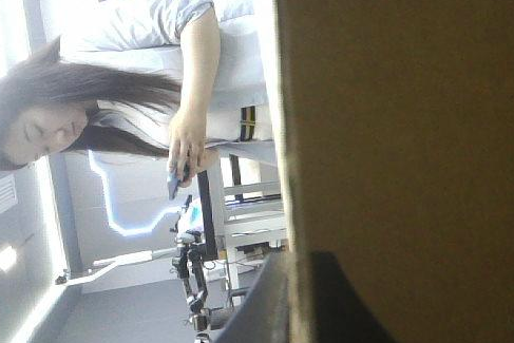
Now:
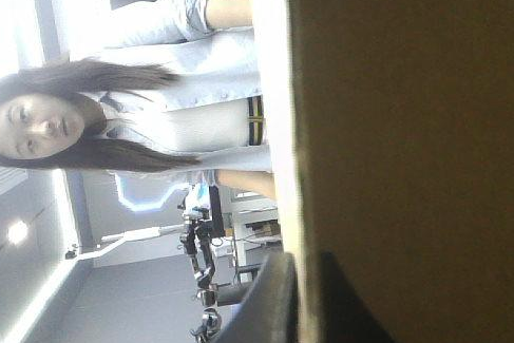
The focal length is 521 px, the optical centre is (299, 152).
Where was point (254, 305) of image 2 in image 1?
on the gripper
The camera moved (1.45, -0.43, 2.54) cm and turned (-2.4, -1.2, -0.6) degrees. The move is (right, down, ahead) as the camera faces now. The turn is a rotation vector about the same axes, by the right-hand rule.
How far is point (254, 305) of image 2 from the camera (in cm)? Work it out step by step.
Same point in image 1: it moves with the camera, so can't triangulate
Depth ~ 9.1 cm
